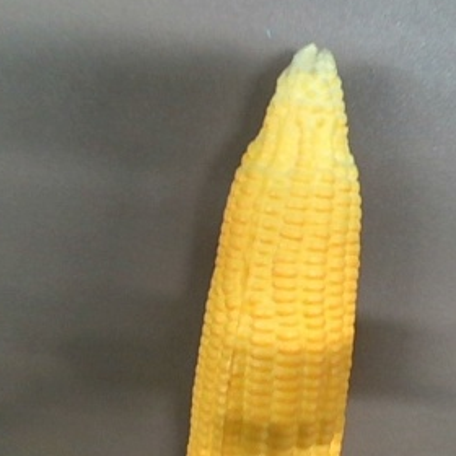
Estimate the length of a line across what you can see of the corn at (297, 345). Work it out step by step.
True size: about 4.5 cm
Edge pixels: (202, 335), (351, 351)
Size in the image = sqrt((351 - 202)^2 + (351 - 335)^2) = 150 px
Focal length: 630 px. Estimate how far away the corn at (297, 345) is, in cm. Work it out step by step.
Distance from the camera = focal length * true size / size in the image = 630 * 4.5 / 150 = 18.9 cm
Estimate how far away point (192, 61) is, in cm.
19.9
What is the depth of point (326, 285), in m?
0.178
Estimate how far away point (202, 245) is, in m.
0.215
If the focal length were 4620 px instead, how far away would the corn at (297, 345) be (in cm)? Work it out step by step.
Distance from the camera = focal length * true size / size in the image = 4620 * 4.5 / 150 = 138.6 cm
